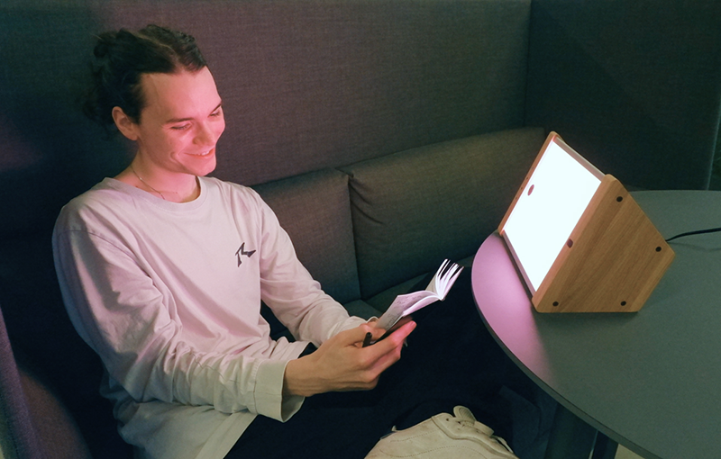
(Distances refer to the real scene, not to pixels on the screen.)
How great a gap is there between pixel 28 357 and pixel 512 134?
174cm

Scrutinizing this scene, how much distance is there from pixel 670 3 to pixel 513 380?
56.7 inches

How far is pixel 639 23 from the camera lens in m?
1.81

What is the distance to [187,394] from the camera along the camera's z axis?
2.98 ft

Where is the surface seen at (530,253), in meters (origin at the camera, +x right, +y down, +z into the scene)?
(0.35, 0.05, 1.04)

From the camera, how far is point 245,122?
140cm

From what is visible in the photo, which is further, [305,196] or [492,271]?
[305,196]

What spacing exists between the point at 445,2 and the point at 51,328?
5.24ft

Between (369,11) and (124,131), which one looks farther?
(369,11)

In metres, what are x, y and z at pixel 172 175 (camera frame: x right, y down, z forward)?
(-0.39, -0.11, 1.05)

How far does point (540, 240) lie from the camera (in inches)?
39.8

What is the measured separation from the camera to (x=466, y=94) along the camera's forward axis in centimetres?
198

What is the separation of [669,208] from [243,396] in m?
1.16

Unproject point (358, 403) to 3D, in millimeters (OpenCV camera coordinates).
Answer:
(-4, 344, 986)

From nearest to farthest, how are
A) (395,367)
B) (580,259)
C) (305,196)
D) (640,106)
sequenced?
(580,259) → (395,367) → (305,196) → (640,106)

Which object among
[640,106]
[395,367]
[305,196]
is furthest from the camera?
[640,106]

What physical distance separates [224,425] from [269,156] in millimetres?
816

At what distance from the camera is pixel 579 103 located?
2.04m

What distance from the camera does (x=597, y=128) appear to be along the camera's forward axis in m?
2.02

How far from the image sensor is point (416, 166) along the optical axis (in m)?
1.68

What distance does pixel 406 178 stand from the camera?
1632mm

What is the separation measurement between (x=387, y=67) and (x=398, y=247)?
0.62 m

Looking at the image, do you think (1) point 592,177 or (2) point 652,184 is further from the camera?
(2) point 652,184
